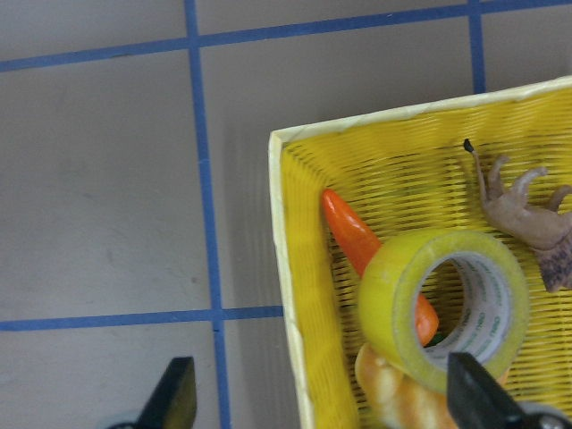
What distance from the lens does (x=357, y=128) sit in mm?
299

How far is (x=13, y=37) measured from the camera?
376 millimetres

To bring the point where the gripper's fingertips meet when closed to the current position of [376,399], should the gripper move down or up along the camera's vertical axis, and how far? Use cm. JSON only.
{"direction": "down", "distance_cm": 7.8}

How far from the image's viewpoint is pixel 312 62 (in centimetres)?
35.3

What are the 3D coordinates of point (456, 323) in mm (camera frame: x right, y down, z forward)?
(141, 91, 347)

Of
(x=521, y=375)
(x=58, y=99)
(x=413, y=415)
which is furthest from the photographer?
(x=58, y=99)

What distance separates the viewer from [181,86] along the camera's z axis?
1.195 ft

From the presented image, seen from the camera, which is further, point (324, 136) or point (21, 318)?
point (21, 318)

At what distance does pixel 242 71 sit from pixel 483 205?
228 millimetres

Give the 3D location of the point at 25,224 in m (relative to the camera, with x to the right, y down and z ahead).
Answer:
(-0.243, 0.009, 0.383)

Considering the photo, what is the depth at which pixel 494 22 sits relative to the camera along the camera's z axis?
0.34 meters

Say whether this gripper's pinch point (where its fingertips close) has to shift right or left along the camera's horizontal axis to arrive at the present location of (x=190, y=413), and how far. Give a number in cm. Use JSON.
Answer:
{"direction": "left", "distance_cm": 4.4}

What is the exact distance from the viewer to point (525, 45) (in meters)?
0.34

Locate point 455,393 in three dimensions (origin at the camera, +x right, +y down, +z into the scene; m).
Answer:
(0.056, 0.060, 0.140)

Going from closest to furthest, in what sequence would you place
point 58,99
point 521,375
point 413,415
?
point 413,415, point 521,375, point 58,99

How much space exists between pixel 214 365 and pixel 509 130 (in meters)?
0.32

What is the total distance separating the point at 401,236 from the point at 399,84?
13.1cm

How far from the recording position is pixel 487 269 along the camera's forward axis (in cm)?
29.7

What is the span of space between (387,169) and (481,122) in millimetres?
77

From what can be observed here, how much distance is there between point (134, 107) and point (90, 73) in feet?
0.17

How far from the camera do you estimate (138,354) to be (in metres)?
0.38

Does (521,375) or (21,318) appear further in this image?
(21,318)

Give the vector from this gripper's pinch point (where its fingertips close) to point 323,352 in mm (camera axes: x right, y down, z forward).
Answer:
(16, 50, 165)

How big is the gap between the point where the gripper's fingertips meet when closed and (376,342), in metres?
0.14

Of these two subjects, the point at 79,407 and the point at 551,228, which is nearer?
the point at 551,228

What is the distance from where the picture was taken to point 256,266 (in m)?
0.37

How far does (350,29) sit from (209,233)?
0.21m
